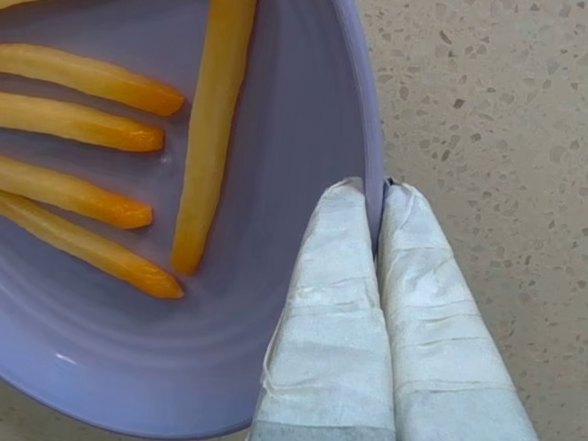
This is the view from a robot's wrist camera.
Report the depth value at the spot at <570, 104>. 17.6 cm.
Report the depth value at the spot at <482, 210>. 19.5 cm.
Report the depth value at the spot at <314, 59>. 14.6 cm.
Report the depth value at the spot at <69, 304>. 22.1 cm.
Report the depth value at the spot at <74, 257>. 21.4 cm.
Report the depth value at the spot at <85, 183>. 19.9 cm.
